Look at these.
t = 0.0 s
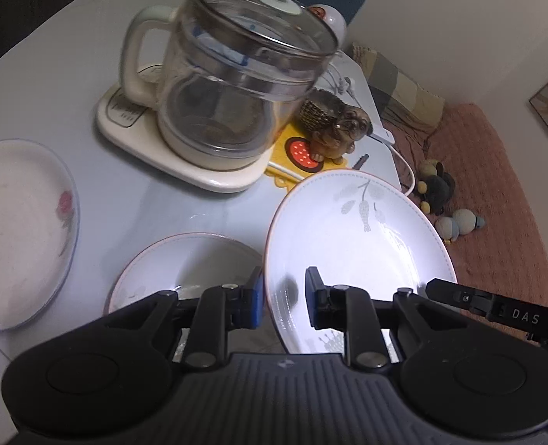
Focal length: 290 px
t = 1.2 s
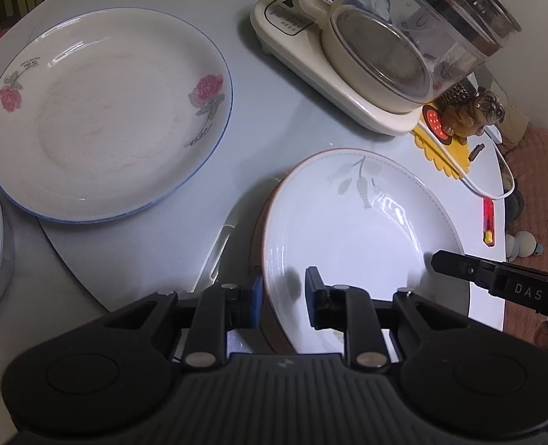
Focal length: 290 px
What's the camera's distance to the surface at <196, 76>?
21.5 centimeters from the camera.

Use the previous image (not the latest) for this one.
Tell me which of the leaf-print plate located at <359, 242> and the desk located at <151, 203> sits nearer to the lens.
That's the leaf-print plate.

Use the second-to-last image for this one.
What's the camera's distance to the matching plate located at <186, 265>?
26.6 centimeters, roughly.

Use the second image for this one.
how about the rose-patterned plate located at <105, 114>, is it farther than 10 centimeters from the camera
yep

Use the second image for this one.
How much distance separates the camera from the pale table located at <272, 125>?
I'd estimate 25.2 centimeters.

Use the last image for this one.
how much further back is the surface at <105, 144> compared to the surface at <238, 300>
8.2 centimeters farther.

